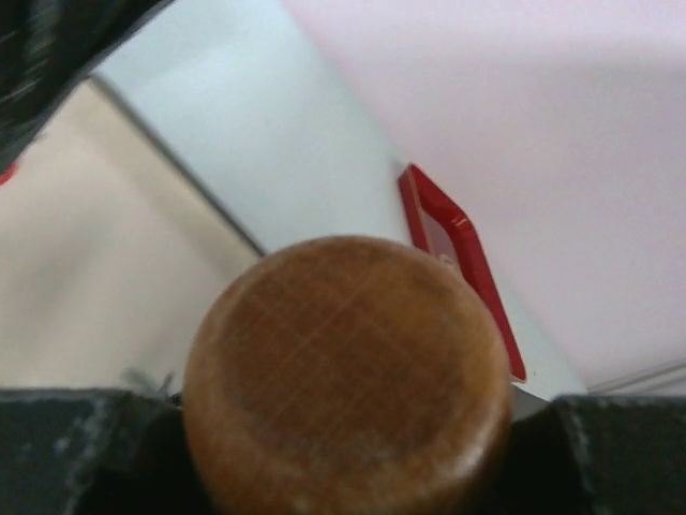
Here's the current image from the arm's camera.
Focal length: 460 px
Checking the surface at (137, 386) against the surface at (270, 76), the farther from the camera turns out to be the surface at (270, 76).
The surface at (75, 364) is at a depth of 0.160 m.
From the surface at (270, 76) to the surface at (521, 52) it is 0.286 m.
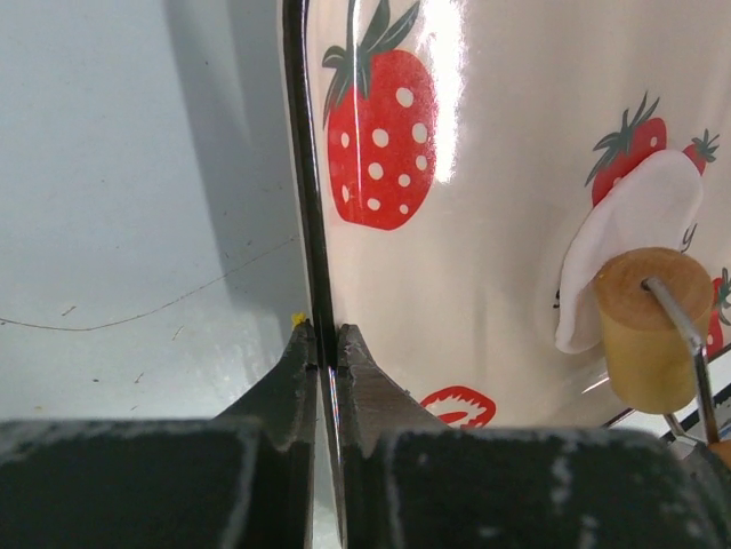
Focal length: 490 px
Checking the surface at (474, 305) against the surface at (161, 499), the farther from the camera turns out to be the surface at (474, 305).
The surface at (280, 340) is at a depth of 0.154 m.
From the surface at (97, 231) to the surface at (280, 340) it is 0.064 m.
